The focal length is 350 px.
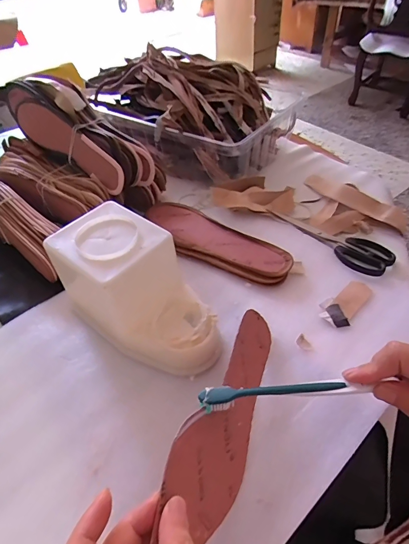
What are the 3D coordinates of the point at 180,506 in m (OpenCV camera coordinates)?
(-0.016, 0.158, 0.235)

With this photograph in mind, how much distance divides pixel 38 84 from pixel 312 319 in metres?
0.547

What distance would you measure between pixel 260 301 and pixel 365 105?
2.372 m

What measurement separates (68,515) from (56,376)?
0.137 meters

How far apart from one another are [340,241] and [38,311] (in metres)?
0.426

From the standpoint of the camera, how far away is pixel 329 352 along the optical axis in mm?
385

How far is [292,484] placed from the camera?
0.302 meters

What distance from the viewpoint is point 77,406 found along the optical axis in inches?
14.35

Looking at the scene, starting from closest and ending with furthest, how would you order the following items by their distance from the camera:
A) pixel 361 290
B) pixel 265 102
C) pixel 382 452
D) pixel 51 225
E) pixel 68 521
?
1. pixel 68 521
2. pixel 382 452
3. pixel 361 290
4. pixel 51 225
5. pixel 265 102

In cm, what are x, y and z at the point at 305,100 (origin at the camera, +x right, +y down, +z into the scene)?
(64.2, -109.0, 222.6)

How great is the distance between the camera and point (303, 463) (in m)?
0.312

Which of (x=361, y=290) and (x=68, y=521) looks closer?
(x=68, y=521)

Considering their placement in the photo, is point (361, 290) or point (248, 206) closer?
point (361, 290)

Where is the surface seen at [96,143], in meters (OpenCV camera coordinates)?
(-0.156, -0.186, 0.508)

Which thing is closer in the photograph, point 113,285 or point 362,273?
point 113,285

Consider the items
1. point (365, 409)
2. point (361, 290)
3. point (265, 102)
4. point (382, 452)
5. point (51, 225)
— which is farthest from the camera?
point (265, 102)

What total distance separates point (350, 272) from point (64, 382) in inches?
14.81

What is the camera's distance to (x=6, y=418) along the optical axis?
0.363 m

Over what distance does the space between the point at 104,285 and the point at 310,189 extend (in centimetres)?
41.8

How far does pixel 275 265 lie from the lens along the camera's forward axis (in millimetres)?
458

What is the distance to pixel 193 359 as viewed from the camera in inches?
14.19

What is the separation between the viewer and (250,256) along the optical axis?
18.46 inches

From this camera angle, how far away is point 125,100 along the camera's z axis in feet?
2.423
